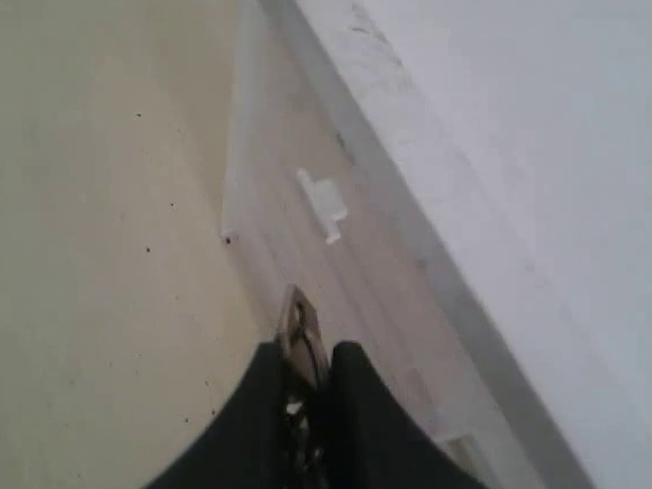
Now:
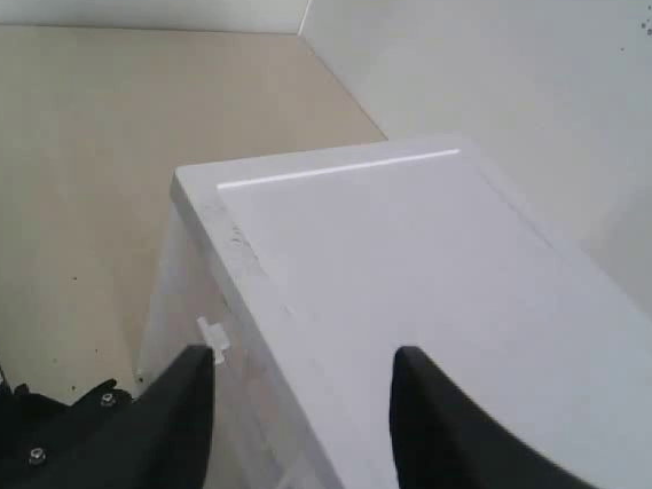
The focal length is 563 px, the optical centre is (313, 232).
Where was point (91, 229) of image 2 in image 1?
[151, 48]
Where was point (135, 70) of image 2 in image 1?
out of view
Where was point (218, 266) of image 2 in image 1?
[327, 79]
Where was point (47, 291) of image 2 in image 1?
[104, 130]
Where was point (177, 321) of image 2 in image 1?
[264, 171]
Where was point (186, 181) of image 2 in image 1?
out of view
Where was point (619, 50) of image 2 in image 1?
out of view
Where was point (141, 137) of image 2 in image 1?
out of view
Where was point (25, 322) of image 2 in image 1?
[81, 170]
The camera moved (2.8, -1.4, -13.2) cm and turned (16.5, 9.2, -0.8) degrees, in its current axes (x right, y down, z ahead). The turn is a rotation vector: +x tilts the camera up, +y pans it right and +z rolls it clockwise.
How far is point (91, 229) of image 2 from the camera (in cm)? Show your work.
Match in image 1: (151, 48)
Lens distortion: small
With the camera's turn undone = (151, 48) rotated by (-16.5, -9.2, 0.8) degrees = (60, 208)
Shift in x = 60 - 91 = -31 px
Pixels from centre = 60 - 313 = -253 px
Depth = (focal length * move right - pixels from centre * move ahead) / shift = (563 * 2.8 - (-253) * (-13.2)) / (-31) = (1576.4 - 3339.6) / (-31) = -1763.2 / (-31) = 56.9 cm
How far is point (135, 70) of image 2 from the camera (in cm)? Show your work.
Match in image 1: out of view, so can't triangulate
Depth by eye ≈ 78.5 cm
